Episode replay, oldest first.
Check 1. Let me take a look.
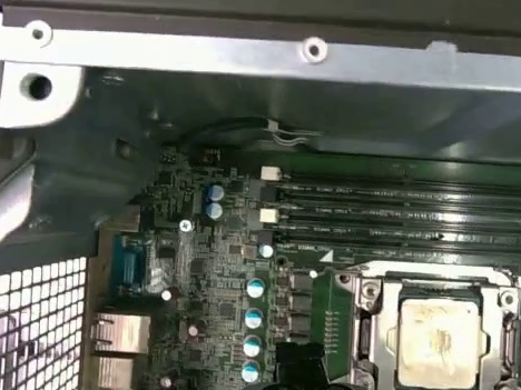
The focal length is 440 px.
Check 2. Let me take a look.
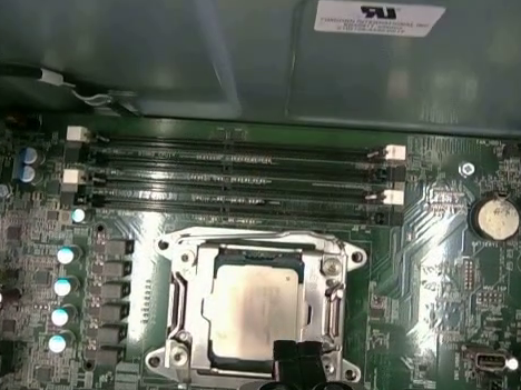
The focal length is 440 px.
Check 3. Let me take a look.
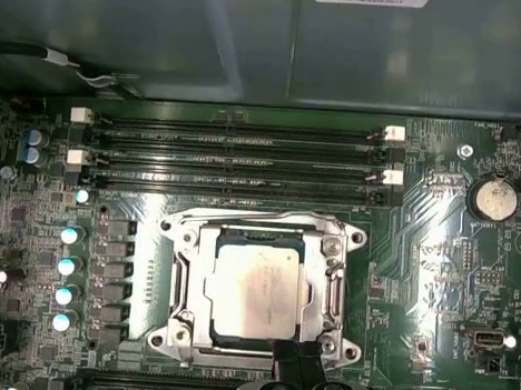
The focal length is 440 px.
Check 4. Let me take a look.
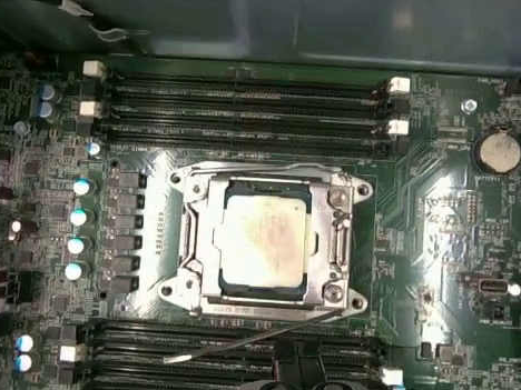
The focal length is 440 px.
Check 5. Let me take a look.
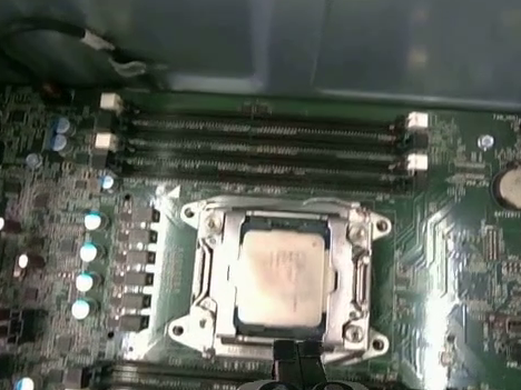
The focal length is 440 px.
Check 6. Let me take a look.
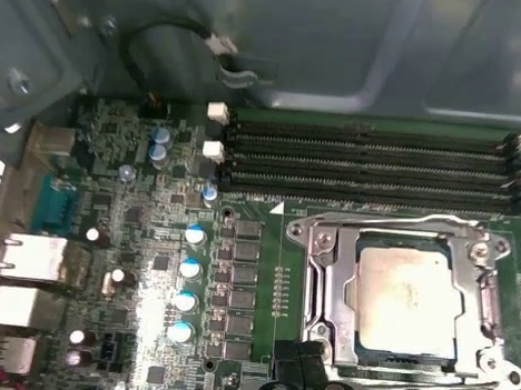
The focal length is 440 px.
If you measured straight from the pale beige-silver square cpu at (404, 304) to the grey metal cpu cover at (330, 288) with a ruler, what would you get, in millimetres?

31 millimeters

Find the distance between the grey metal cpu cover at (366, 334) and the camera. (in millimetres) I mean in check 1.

218 millimeters

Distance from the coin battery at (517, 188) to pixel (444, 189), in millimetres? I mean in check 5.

34 millimeters

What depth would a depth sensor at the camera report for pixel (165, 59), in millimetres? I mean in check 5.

207 millimeters

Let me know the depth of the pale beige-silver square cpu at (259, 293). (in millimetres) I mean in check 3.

208 millimeters

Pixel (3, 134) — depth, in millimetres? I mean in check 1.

84 millimeters

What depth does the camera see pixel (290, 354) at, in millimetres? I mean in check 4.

145 millimeters

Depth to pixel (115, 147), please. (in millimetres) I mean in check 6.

216 millimeters

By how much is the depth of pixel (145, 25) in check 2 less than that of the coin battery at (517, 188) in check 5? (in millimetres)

84 millimeters

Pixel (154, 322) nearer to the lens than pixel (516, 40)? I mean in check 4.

no

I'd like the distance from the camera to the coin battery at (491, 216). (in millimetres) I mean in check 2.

207 millimeters

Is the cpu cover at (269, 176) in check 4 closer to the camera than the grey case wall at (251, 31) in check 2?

no

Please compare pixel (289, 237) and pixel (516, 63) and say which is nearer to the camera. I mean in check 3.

pixel (516, 63)

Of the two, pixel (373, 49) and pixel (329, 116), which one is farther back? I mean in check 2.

pixel (329, 116)

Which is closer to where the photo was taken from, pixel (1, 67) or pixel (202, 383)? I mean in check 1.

pixel (1, 67)

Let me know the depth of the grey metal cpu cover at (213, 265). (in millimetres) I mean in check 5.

208 millimeters

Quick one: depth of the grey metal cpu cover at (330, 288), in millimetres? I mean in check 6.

188 millimeters

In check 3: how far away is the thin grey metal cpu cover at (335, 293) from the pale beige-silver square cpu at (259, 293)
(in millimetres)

36 millimeters

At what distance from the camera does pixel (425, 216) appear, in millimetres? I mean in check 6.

203 millimeters

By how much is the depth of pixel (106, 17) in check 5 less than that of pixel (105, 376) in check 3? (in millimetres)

38 millimeters

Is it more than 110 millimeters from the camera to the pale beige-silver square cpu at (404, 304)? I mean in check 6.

yes

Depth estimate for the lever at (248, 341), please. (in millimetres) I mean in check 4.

215 millimeters

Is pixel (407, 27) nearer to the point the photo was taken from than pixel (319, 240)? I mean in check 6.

yes

